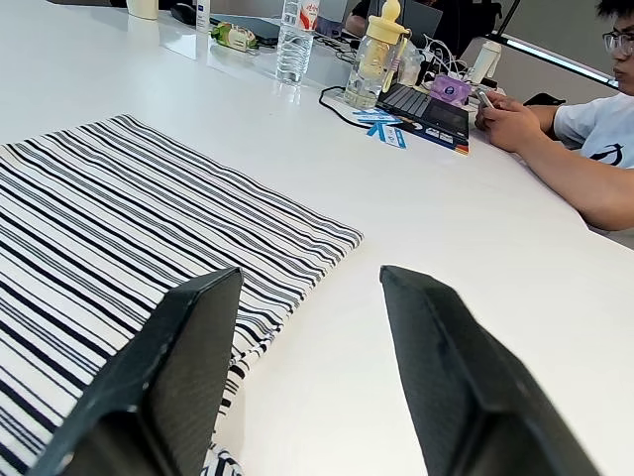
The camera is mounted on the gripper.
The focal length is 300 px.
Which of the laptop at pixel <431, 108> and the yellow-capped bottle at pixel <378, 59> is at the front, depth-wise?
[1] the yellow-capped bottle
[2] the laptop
1
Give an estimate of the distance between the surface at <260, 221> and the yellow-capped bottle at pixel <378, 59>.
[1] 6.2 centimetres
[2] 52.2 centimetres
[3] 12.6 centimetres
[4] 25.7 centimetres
2
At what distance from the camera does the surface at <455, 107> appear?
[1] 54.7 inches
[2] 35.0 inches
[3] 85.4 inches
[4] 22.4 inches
2
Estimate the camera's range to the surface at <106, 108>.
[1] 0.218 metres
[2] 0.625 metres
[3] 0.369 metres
3
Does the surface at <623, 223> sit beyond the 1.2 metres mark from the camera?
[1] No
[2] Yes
1
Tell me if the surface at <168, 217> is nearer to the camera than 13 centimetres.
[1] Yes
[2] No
2
